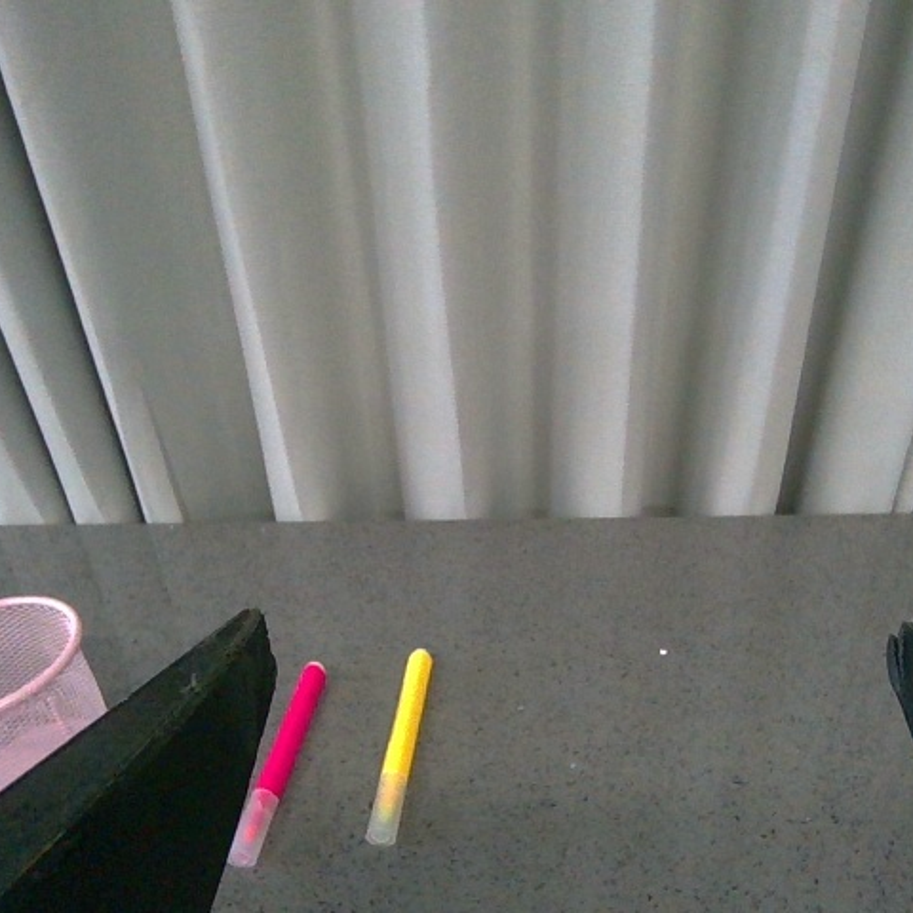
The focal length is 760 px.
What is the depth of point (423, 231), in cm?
53.7
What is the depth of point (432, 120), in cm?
48.9
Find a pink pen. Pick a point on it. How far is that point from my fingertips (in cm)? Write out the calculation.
Where the fingertips would meet: pixel (568, 636), depth ≈ 10.0 cm
Pink pen: pixel (272, 780), depth ≈ 40.9 cm
Forward = object depth − fingertip depth = 40.9 − 10.0 = 30.9 cm
Right of the fingertips ≈ -13.6 cm
Down from the fingertips ≈ 14.8 cm
Straight-line distance = √(forward² + right² + down²) = √(30.9² + (-13.6)² + 14.8²) = 36.9 cm
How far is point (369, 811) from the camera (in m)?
0.40
